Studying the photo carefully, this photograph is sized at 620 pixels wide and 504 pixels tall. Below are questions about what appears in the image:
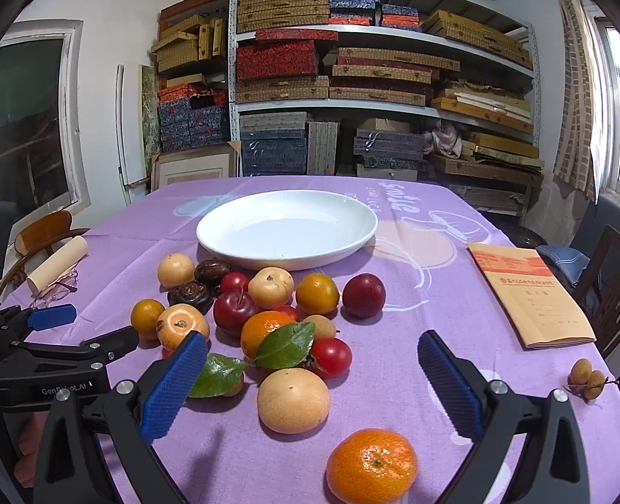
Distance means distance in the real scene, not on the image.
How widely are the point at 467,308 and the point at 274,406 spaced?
22.1cm

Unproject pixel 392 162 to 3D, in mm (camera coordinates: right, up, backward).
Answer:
(463, 504, -1325)

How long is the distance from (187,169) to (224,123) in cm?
36.5

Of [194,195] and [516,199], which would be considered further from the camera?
[516,199]

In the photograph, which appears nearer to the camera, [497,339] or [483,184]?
[497,339]

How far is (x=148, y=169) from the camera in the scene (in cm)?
142.7

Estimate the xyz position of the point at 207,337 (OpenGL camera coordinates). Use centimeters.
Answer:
(-8.4, -6.9, -19.0)

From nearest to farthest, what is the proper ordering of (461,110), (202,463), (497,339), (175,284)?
(202,463)
(497,339)
(175,284)
(461,110)

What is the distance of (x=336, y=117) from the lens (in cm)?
138.3

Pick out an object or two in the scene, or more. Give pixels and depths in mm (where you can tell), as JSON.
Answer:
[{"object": "loose orange mandarin", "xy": [372, 467], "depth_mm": 84}, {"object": "tan paper booklet", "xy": [528, 292], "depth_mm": 238}, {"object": "pale yellow round pear", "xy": [293, 400], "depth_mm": 129}, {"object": "purple printed cloth", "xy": [420, 279], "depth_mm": 283}, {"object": "wide white oval plate", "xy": [216, 233], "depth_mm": 363}, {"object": "twig", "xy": [598, 384]}]

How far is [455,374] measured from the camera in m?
0.072

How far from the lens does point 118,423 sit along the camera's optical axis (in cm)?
4.3

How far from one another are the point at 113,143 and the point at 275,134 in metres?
1.013

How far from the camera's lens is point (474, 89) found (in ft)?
3.564

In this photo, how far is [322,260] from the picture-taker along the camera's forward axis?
271mm

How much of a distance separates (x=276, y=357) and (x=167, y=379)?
9.3 cm

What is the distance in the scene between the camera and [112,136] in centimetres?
107.5

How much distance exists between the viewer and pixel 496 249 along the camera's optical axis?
335 mm
